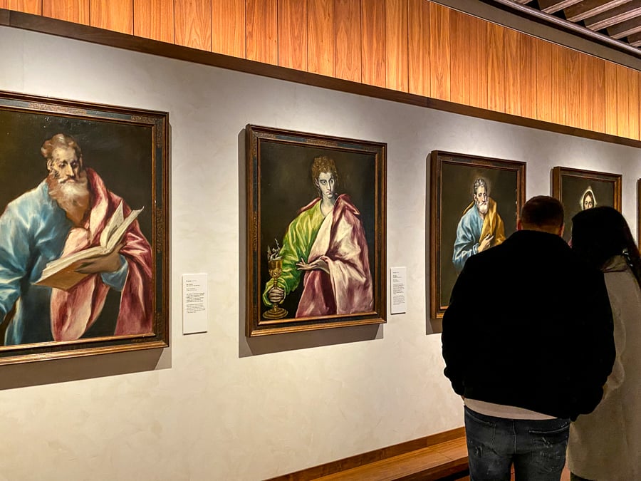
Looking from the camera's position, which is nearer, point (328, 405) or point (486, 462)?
point (486, 462)

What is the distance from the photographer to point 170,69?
2867 mm

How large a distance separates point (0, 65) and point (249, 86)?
122cm

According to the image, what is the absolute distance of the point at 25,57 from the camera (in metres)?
2.48

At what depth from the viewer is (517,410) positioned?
82.5 inches

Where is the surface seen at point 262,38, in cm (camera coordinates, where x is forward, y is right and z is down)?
(323, -34, -117)

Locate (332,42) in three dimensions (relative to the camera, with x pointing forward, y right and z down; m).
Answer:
(3.53, 0.07, -1.26)

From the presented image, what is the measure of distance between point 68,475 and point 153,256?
3.54 ft

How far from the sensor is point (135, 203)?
2736 mm

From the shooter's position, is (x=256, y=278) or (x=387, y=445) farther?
(x=387, y=445)

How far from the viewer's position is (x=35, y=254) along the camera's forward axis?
2.46m

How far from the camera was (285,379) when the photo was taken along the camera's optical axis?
3.24 m

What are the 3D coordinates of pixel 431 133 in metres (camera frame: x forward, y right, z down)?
(3.97, 0.79, -0.76)

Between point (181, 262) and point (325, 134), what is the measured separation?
3.90 feet

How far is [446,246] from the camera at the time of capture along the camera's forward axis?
4.02 metres

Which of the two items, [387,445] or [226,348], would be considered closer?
[226,348]

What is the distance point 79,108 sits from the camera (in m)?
2.58

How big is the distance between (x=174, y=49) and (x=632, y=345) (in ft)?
8.40

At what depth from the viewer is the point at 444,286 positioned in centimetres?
401

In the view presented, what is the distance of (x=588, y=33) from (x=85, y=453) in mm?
5115

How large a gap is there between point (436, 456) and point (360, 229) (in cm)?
164

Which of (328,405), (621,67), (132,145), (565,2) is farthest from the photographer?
(621,67)

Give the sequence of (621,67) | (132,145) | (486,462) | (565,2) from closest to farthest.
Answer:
(486,462)
(132,145)
(565,2)
(621,67)
